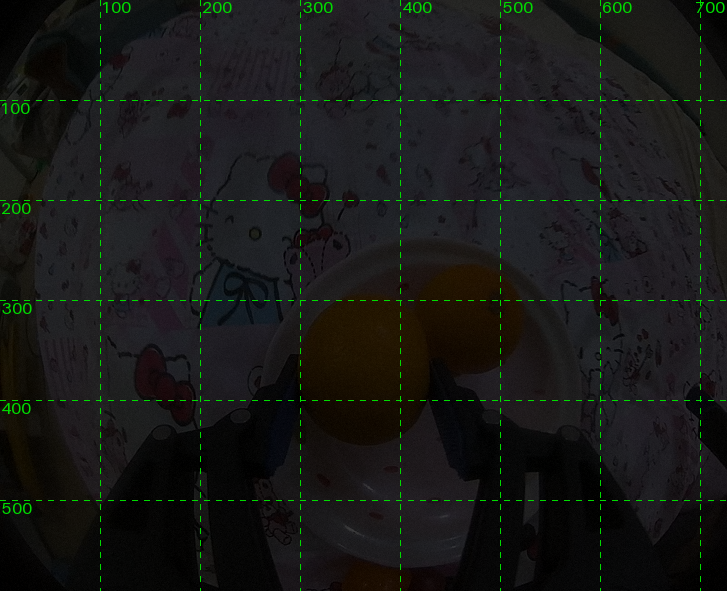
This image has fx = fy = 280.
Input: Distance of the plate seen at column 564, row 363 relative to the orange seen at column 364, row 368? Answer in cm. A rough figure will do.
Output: 15 centimetres
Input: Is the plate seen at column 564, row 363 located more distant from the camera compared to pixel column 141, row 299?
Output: yes
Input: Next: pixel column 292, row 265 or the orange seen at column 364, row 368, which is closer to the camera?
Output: the orange seen at column 364, row 368
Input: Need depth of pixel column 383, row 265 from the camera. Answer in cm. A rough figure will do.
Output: 16 centimetres
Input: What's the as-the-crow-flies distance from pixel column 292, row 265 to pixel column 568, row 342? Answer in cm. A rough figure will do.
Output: 19 centimetres
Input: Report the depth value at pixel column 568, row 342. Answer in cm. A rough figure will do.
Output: 15 centimetres
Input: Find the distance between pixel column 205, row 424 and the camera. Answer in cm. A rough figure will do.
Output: 12 centimetres
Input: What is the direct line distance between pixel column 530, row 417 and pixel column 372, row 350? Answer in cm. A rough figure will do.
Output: 14 centimetres
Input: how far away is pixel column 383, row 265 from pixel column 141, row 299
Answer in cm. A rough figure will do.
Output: 15 centimetres
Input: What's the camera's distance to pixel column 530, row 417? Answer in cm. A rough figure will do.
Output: 15 centimetres
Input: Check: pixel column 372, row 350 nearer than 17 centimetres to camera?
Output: yes
